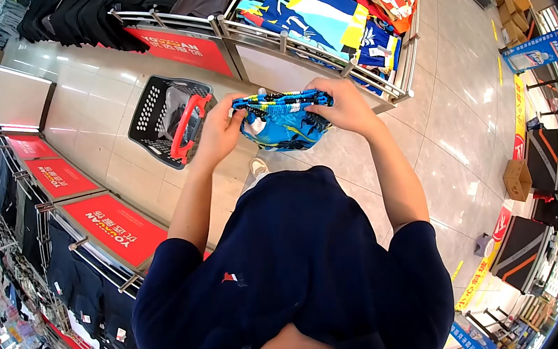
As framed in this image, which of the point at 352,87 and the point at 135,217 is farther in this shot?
the point at 135,217

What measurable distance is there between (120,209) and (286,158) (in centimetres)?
125.4

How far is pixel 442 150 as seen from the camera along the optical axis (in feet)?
4.615

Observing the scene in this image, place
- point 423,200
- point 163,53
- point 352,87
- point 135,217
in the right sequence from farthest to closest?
point 135,217 → point 163,53 → point 423,200 → point 352,87

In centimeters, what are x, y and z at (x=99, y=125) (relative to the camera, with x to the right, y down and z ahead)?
(-158.8, -41.5, 138.9)

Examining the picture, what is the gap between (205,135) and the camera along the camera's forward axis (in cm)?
35.1

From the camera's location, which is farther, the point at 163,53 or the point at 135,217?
the point at 135,217

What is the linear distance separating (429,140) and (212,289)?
1.845 metres

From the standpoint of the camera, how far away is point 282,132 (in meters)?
0.446

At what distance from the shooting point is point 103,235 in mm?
860

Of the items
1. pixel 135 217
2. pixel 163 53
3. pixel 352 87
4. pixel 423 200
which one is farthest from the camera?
pixel 135 217

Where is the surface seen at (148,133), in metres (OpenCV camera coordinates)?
(-0.765, -0.237, 1.085)

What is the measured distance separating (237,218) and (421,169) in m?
1.629

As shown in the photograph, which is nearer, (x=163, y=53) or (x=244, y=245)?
(x=244, y=245)

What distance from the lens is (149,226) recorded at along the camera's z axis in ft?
4.174

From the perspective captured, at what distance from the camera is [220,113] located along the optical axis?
33.9 cm

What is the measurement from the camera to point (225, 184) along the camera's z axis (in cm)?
144.0

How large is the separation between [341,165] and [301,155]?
0.288 metres

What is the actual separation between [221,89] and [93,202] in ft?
4.251

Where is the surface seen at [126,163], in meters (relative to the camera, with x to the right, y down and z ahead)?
(-1.213, -0.072, 1.409)

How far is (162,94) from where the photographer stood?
3.521ft

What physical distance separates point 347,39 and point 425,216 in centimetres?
64.6

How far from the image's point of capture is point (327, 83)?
12.36 inches
